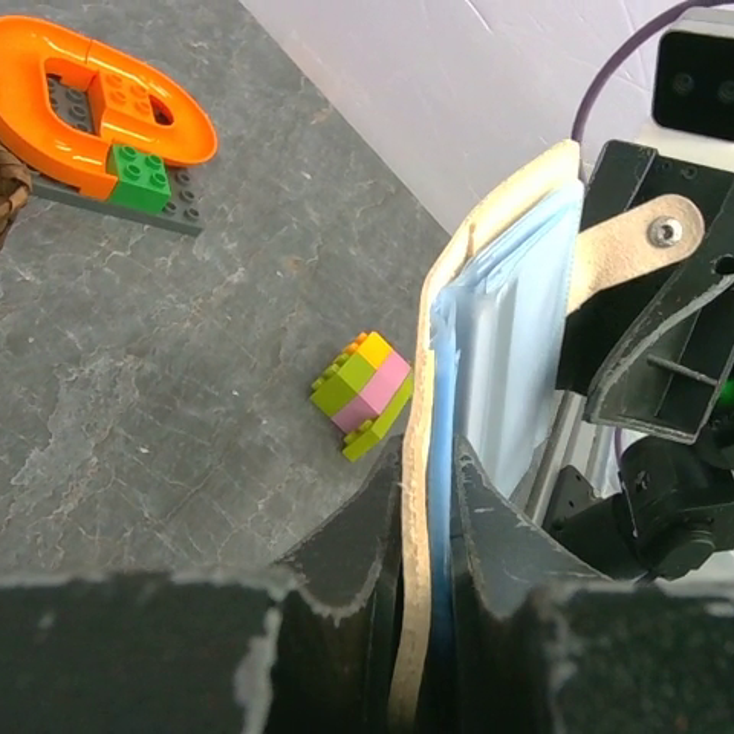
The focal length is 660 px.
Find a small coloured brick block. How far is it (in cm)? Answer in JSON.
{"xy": [142, 190], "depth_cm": 39.0}
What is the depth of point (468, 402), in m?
0.136
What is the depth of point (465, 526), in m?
0.092
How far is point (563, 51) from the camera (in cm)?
64.2
